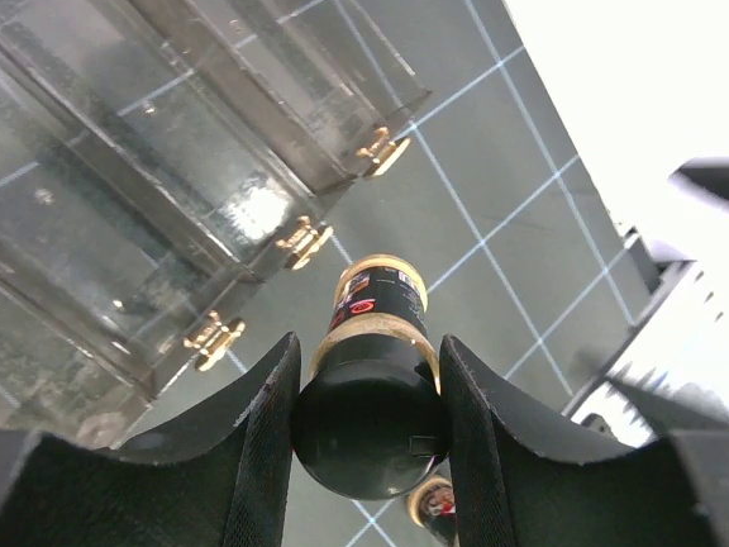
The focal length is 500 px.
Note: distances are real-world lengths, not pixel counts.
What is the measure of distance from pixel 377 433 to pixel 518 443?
0.174 ft

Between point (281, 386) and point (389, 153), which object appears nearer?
point (281, 386)

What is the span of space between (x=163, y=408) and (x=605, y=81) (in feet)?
1.518

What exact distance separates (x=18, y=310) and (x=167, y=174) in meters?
0.112

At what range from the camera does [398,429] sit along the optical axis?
0.378 feet

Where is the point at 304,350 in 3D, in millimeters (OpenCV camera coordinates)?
(-42, 53, 348)

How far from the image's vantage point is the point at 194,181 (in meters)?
0.315

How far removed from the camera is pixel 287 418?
0.120m

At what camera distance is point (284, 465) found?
4.57 inches

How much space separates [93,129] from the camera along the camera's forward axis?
29.2 centimetres

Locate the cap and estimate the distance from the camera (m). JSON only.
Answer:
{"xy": [370, 412], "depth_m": 0.115}

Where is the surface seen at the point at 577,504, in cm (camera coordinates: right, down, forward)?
(2.3, 2.5, 5.2)

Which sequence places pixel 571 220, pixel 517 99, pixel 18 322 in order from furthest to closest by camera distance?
1. pixel 571 220
2. pixel 517 99
3. pixel 18 322

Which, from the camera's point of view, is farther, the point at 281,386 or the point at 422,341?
the point at 422,341

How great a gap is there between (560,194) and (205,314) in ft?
1.048

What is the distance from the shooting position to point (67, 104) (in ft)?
0.939

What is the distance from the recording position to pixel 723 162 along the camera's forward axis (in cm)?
18.9

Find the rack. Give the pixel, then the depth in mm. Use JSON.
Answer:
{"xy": [165, 167], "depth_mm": 308}

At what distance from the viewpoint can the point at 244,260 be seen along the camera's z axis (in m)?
0.328
